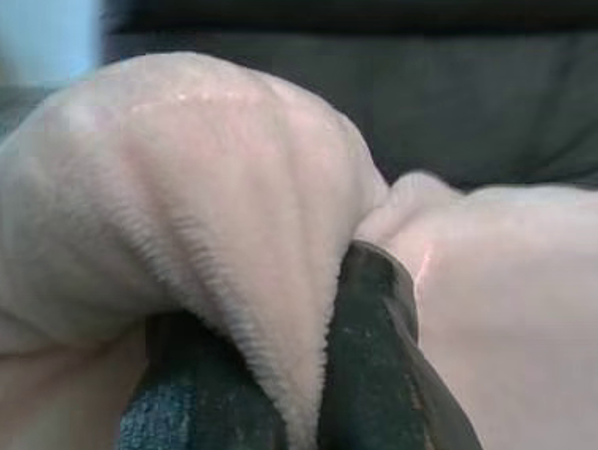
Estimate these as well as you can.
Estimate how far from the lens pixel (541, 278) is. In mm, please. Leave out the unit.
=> 119
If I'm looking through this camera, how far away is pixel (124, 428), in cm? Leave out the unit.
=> 5.9
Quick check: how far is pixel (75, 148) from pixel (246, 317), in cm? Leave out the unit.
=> 2.7
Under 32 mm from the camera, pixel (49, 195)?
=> no
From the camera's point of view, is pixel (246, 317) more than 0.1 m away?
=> no
